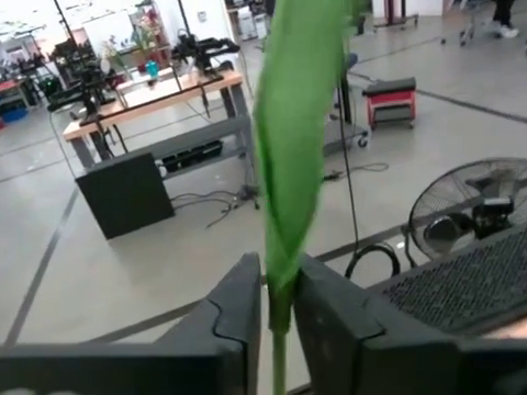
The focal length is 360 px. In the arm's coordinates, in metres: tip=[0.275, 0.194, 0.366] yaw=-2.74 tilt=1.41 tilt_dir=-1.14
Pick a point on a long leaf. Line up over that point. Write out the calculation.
Long leaf: pixel (291, 143)
Spot straight below the gripper: (271, 263)
Offset right in the picture ≈ 0.010 m
Offset up in the picture ≈ -0.007 m, ignoring height (the point only appears above the landing spot because of the viewpoint)
Picture right, in the arm's axes = (cos(yaw), sin(yaw)) = (cos(-2.74), sin(-2.74)) = (-0.920, -0.391)
Picture up, in the arm's axes = (-sin(yaw), cos(yaw)) = (0.391, -0.920)
Move = offset right × picture right + offset up × picture up = 0.010 × (-0.920, -0.391) + (-0.007) × (0.391, -0.920) = (-0.012, 0.003) m
New position = tip + move = (0.275, 0.194) + (-0.012, 0.003) = (0.263, 0.197) m
Length of the move = √((-0.012)² + 0.003²) = 0.012 m
Lined up before moving (within 0.02 m)? 0.012 < 0.02, so yes
